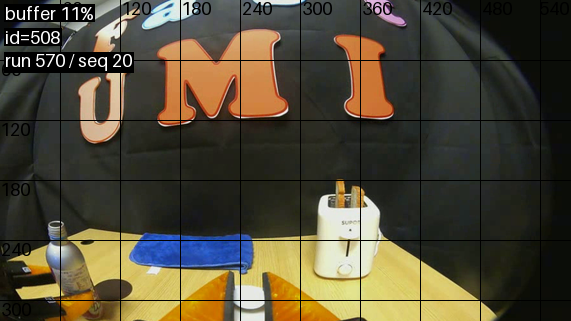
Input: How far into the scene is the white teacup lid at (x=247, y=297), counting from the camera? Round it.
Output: The distance from the camera to the white teacup lid at (x=247, y=297) is 10 cm.
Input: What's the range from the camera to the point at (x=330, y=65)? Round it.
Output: As far as I can tell, the point at (x=330, y=65) is 50 cm from the camera.
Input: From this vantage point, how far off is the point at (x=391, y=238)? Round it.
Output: The z-distance from the camera to the point at (x=391, y=238) is 57 cm.
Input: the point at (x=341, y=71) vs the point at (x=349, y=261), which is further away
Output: Of the point at (x=341, y=71) and the point at (x=349, y=261), the one sitting further away is the point at (x=341, y=71).
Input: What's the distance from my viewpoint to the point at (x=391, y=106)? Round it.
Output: Seen from the camera, the point at (x=391, y=106) lies at a depth of 52 cm.
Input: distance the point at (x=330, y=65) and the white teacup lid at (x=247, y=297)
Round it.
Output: The distance separating the point at (x=330, y=65) and the white teacup lid at (x=247, y=297) is roughly 59 cm.
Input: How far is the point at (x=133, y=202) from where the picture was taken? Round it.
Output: Relative to the camera, the point at (x=133, y=202) sits at a depth of 51 cm.
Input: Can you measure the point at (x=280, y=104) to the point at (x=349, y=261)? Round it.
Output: The actual distance between the point at (x=280, y=104) and the point at (x=349, y=261) is close to 44 cm.
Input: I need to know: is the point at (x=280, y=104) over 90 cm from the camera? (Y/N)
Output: N.
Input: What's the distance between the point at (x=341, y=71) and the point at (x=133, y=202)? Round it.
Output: distance from the point at (x=341, y=71) to the point at (x=133, y=202) is roughly 77 cm
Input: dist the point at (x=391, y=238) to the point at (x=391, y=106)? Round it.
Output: distance from the point at (x=391, y=238) to the point at (x=391, y=106) is roughly 46 cm
